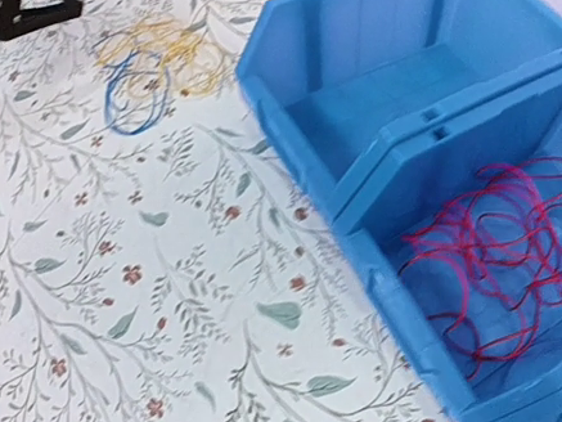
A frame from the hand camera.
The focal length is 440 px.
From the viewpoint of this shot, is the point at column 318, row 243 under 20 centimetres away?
no
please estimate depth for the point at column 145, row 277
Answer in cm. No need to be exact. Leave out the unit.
33
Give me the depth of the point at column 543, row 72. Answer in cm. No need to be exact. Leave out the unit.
25
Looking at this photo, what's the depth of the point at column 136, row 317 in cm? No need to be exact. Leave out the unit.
31
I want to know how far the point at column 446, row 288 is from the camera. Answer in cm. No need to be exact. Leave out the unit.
30
